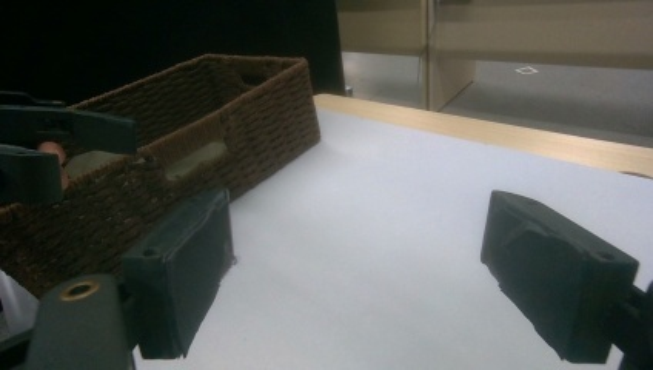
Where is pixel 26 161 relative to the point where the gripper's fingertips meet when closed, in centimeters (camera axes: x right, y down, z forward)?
(-13.5, -1.7, 2.8)

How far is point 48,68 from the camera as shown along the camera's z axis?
96.0 centimetres

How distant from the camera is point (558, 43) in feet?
4.36

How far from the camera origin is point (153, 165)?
337mm

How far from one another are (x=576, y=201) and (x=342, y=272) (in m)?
0.24

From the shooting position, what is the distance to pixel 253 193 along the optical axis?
43.5cm

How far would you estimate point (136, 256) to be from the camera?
5.3cm

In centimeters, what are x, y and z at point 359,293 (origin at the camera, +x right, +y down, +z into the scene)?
(2.9, 9.3, 28.7)

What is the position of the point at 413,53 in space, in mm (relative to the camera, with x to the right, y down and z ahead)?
(461, -694, 1761)

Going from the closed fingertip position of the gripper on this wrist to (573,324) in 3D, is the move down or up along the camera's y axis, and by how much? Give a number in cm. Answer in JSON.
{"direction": "down", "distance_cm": 1.9}

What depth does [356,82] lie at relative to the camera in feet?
8.25

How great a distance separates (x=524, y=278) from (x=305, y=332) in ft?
0.75

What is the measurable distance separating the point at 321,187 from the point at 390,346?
21.5cm

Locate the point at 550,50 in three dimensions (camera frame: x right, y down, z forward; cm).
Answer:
(91.8, -55.1, 135.8)

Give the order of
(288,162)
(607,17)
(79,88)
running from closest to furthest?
(288,162), (79,88), (607,17)

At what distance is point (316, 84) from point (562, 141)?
1253 mm

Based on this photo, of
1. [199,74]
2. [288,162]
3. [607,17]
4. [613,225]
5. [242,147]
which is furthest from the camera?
[607,17]

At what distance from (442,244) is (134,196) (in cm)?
30.6

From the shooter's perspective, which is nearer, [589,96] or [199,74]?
[199,74]

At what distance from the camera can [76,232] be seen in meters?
0.31

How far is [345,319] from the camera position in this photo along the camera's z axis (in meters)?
0.27

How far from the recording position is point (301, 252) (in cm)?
33.8

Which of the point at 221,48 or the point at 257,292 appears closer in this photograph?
the point at 257,292

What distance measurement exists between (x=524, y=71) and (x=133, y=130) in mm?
2485

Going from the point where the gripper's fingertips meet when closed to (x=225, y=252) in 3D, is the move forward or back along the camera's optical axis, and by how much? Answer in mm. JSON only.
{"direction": "back", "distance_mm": 35}

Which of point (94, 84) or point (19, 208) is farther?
point (94, 84)

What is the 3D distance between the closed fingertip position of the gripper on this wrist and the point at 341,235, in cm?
23.9
